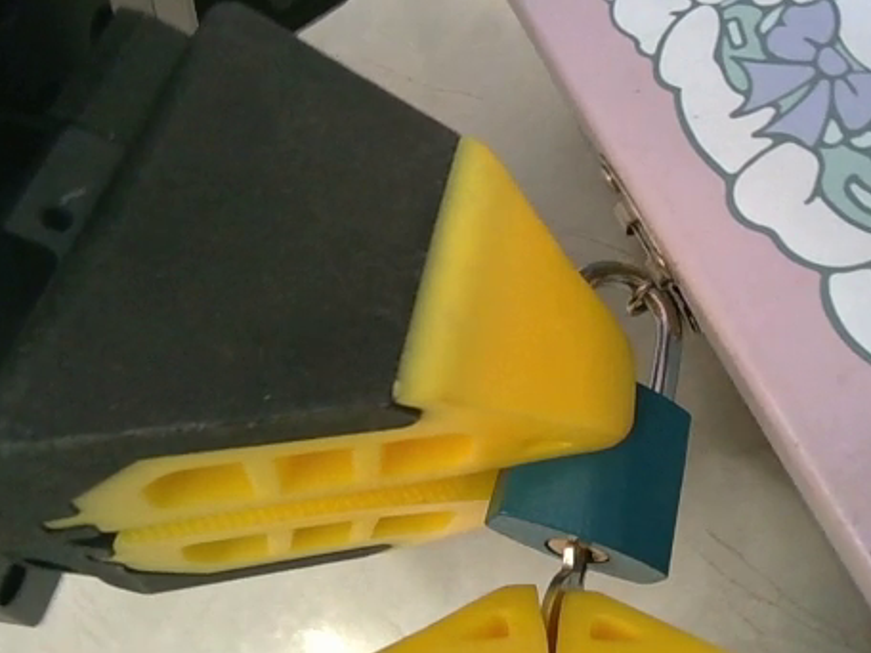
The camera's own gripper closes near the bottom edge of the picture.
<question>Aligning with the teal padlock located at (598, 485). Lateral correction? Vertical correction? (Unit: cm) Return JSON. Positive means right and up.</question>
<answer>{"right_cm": 0.6, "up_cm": 1.5}</answer>
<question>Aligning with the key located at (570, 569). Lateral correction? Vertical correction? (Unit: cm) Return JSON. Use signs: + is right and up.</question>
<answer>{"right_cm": 0.2, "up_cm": 0.4}</answer>
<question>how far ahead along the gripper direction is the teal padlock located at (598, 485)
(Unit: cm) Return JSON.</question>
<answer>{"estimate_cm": 1.1}</answer>
